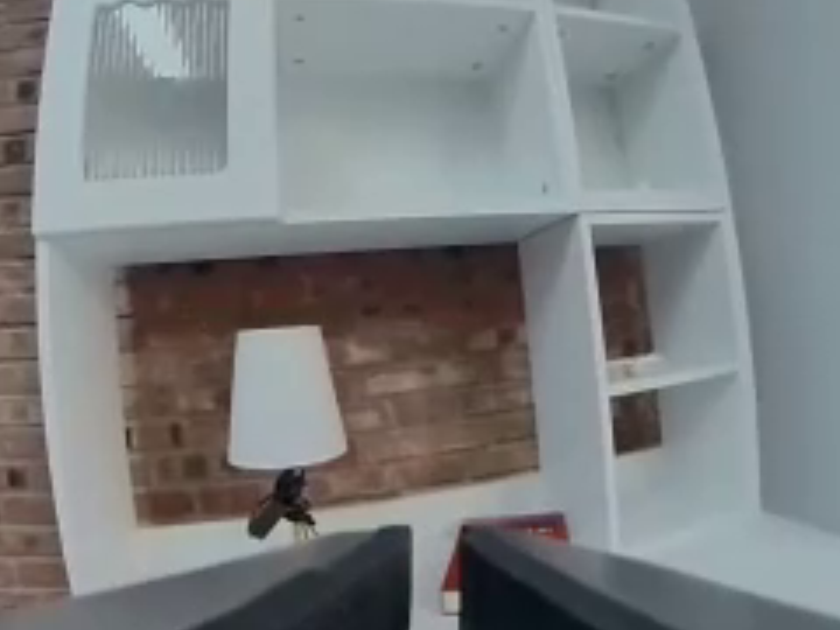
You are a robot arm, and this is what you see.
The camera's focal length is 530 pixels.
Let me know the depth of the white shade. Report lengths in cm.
64.9
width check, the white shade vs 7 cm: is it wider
Yes.
